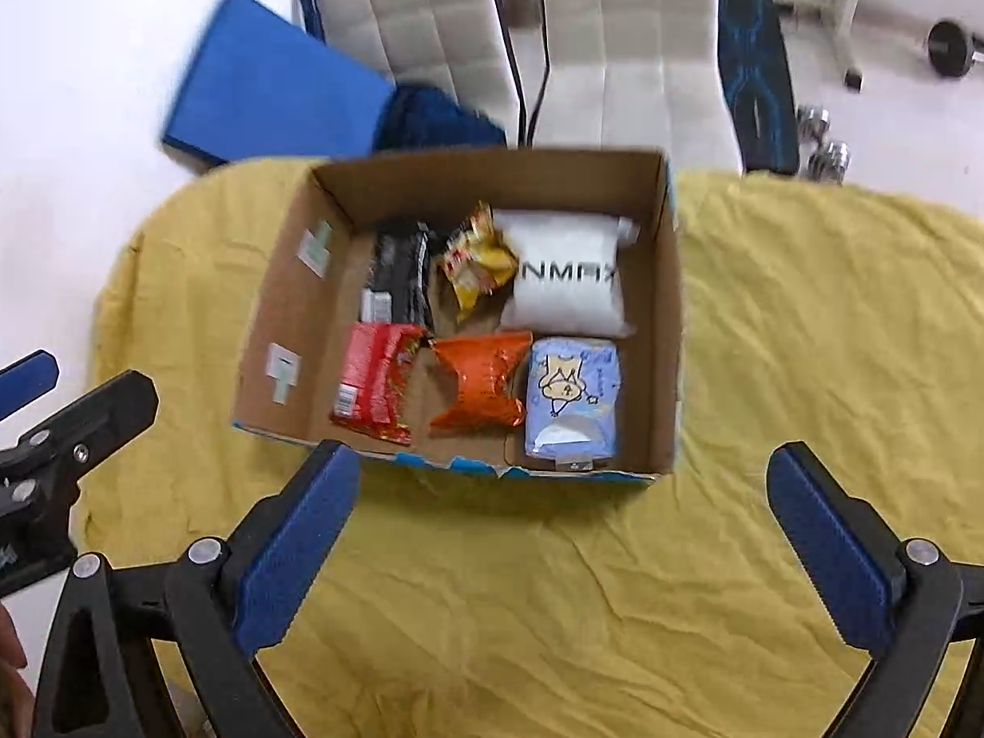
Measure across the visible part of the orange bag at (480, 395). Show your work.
True span ≈ 7.8 cm
Endpoints: (480, 430), (482, 335)
Apparent span = √((482 − 480)² + (430 − 335)²) = 95 px
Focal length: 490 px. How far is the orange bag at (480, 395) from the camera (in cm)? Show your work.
Distance = focal length × true span / apparent span = 490 × 7.8 / 95 = 40.2 cm
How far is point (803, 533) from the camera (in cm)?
9.1
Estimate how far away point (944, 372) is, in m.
0.37
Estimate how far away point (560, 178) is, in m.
0.42
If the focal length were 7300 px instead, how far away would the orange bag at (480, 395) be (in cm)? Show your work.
Distance = focal length × true span / apparent span = 7300 × 7.8 / 95 = 599.4 cm
